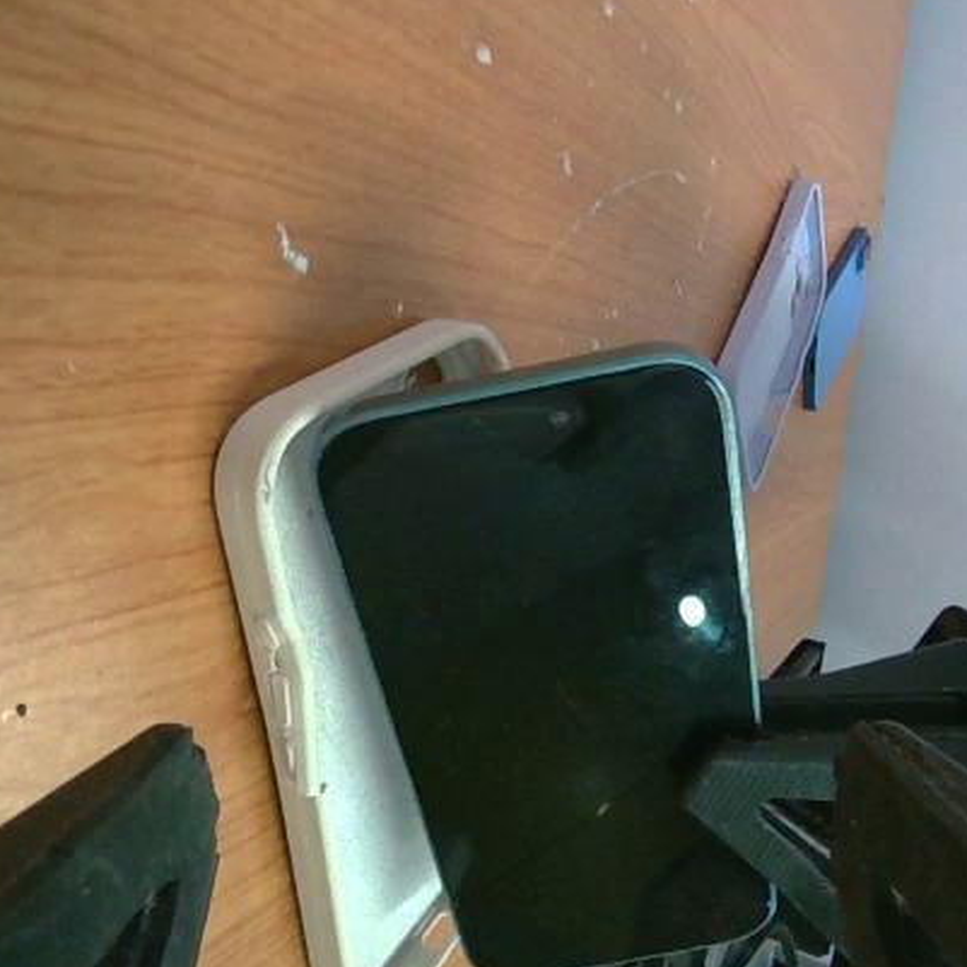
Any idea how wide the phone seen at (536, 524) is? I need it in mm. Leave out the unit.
68
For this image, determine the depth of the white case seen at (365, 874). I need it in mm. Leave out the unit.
209
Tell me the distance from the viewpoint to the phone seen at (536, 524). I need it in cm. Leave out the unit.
16.2
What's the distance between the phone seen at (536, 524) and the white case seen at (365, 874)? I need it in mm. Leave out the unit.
101
